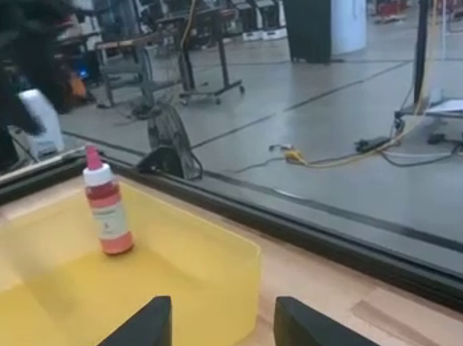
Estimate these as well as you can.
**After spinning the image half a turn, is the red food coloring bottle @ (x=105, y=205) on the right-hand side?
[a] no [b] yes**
[b] yes

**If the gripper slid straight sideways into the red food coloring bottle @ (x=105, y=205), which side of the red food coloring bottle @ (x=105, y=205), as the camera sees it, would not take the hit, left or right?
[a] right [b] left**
[b] left

